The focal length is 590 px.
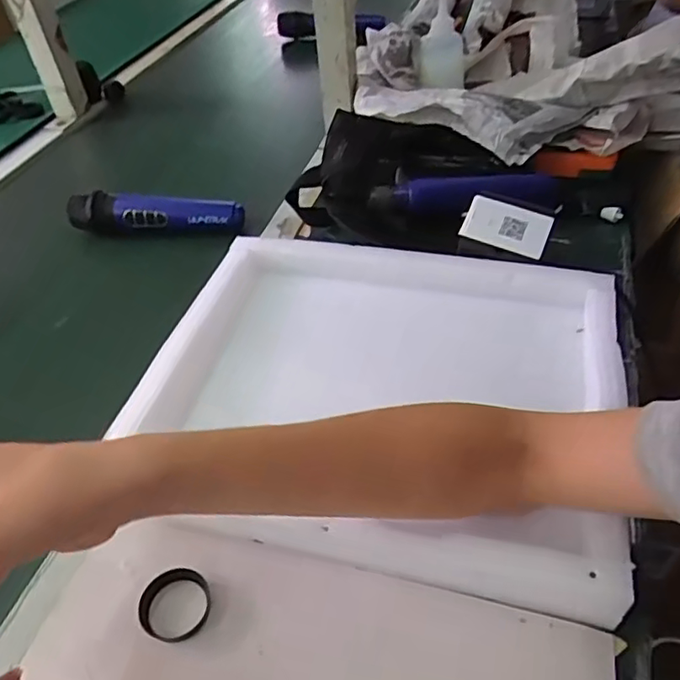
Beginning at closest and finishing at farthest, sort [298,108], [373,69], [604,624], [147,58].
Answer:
1. [604,624]
2. [373,69]
3. [298,108]
4. [147,58]

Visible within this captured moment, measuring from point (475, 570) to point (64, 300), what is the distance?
1.594ft

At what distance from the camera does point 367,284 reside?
555 mm

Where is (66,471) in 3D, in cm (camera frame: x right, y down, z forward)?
(-12.5, 6.0, 27.1)

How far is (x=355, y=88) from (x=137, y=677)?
2.375 ft

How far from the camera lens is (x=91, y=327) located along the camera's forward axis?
0.61m

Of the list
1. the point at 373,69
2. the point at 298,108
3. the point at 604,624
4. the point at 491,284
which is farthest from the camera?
the point at 298,108

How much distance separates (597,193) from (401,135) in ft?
0.77

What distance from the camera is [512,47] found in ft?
2.91

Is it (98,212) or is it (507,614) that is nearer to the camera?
(507,614)

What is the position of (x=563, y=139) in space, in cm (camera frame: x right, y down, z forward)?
(25.7, -23.1, 68.2)

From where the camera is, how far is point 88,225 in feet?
2.27

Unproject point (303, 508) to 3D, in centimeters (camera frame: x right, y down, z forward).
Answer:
(-2.1, 9.6, 33.8)

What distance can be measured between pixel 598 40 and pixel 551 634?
52.50 inches

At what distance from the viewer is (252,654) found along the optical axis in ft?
1.19

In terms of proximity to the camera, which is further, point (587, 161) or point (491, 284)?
point (587, 161)

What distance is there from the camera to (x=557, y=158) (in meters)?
0.68

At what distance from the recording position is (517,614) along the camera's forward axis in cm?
36.8

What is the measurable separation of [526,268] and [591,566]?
27.4 centimetres

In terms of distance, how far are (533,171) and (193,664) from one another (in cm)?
57.4

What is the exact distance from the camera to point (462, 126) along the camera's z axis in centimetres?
66.7

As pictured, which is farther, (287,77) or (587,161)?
(287,77)

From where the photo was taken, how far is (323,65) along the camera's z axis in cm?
75.6
